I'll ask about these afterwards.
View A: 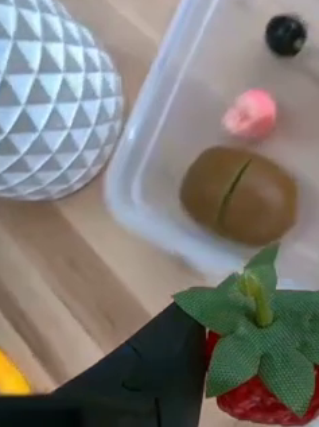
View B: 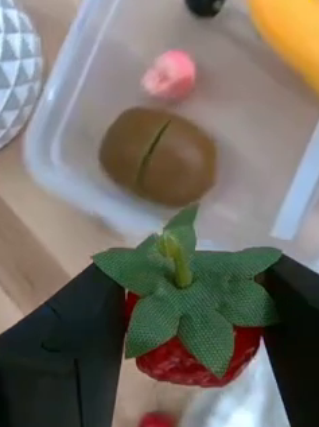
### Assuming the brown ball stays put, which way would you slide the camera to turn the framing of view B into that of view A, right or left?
left

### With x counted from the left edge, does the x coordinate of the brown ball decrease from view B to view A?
no

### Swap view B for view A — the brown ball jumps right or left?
right

